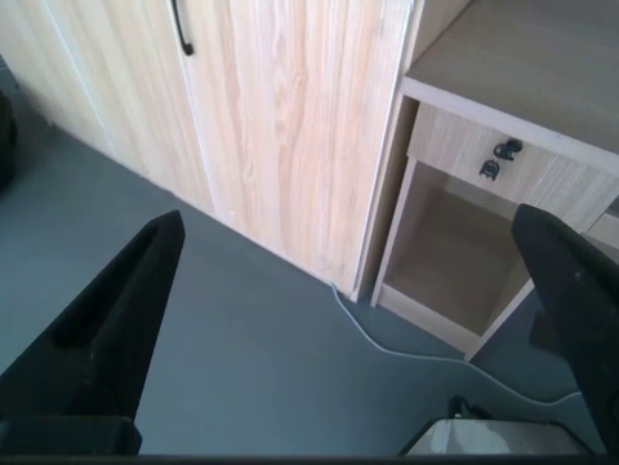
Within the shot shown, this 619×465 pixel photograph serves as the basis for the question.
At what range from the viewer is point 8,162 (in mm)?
1389

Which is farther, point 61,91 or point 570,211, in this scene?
point 61,91

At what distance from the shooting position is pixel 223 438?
970 mm

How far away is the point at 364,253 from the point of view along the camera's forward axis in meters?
0.956

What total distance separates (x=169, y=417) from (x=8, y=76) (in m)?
1.669

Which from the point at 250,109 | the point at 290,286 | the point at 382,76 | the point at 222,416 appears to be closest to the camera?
the point at 382,76

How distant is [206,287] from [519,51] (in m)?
0.952

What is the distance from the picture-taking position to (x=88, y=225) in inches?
52.77

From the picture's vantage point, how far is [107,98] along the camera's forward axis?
1120 mm

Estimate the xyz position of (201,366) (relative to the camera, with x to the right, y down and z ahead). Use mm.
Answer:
(-277, 345, 1078)

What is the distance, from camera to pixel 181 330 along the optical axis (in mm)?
1139

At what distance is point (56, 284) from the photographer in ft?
3.951

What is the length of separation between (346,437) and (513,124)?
2.545 ft

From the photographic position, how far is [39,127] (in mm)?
1627

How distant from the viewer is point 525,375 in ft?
3.542

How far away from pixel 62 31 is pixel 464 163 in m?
0.988

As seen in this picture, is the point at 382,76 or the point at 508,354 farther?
the point at 508,354

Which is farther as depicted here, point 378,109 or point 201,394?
point 201,394

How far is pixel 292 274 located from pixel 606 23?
90.9 centimetres

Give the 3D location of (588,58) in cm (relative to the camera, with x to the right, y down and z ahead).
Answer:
(42.8, -26.6, 65.2)

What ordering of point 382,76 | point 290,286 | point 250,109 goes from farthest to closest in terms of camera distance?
point 290,286
point 250,109
point 382,76

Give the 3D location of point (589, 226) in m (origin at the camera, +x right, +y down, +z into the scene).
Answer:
(0.410, -0.008, 0.618)

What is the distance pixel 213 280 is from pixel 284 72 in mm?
712
